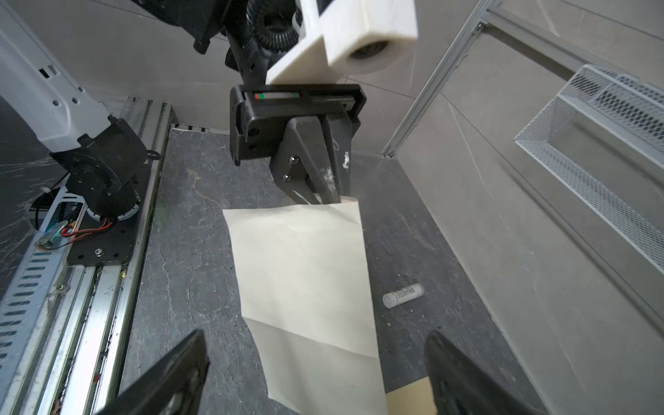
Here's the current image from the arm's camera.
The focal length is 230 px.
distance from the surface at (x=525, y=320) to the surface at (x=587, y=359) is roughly 9.5 centimetres
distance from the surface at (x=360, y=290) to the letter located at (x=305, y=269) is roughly 3.6 centimetres
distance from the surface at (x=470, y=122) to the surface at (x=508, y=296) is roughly 42.8 centimetres
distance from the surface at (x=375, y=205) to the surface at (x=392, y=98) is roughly 35.2 centimetres
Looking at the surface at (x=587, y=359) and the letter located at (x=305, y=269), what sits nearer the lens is the letter located at (x=305, y=269).
